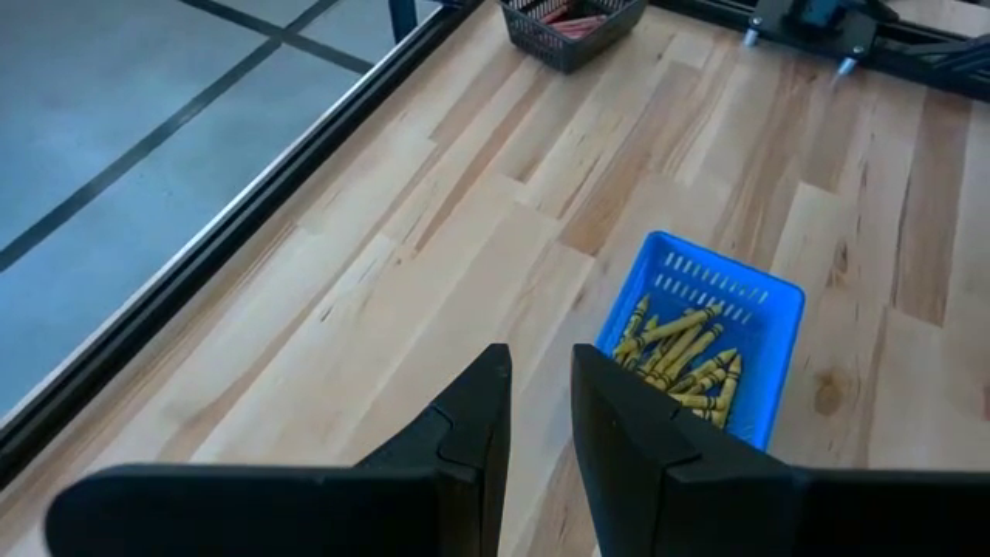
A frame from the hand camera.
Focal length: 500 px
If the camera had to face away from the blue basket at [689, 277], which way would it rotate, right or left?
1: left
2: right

1

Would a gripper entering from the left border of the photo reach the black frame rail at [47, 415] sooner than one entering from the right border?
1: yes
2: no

1

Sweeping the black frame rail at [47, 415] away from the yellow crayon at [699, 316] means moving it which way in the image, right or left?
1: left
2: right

1

